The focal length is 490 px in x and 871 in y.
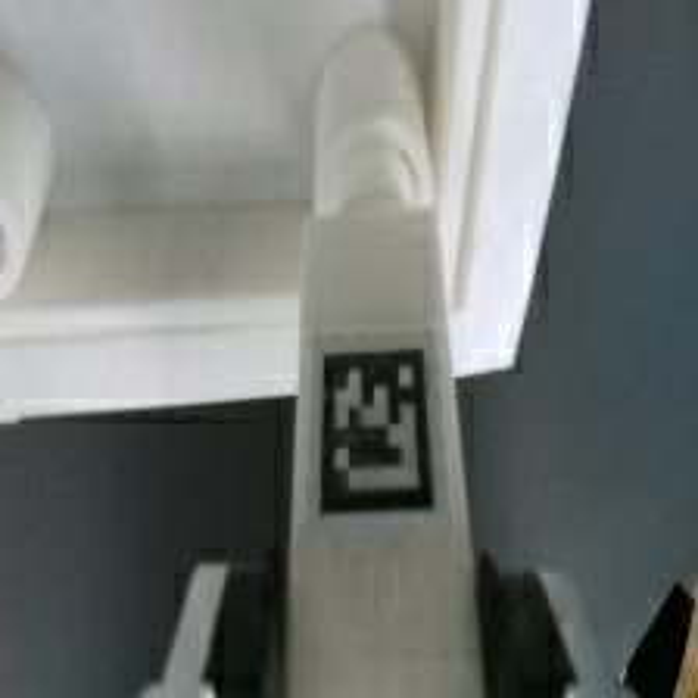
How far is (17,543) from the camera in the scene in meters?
0.257

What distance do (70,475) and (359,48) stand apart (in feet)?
0.609

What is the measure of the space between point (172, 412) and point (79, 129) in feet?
0.281

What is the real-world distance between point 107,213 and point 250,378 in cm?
5.7

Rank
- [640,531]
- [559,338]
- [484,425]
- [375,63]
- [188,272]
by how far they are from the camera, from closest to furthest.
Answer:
[375,63] → [188,272] → [559,338] → [484,425] → [640,531]

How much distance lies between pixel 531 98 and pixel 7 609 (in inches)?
12.56

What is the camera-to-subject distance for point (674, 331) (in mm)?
211

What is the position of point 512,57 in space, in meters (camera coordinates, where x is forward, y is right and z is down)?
(0.121, 0.039, -0.039)

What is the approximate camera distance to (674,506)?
0.275m

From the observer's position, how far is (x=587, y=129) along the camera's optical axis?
0.541 feet

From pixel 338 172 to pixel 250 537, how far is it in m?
0.180

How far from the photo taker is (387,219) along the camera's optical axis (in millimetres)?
94

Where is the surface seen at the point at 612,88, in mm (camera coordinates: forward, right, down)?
(159, 83, -46)

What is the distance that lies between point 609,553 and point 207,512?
0.232m

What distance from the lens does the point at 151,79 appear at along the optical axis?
14.6 cm

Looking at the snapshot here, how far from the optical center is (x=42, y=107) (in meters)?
0.148

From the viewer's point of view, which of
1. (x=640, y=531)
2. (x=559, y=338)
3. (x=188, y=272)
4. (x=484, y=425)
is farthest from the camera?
(x=640, y=531)

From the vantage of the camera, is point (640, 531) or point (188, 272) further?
point (640, 531)

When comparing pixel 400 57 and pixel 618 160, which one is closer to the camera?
pixel 400 57

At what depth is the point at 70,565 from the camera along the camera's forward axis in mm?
269

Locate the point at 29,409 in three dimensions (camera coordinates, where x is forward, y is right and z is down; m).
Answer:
(0.166, -0.109, 0.013)

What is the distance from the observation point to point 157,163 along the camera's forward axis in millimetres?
158
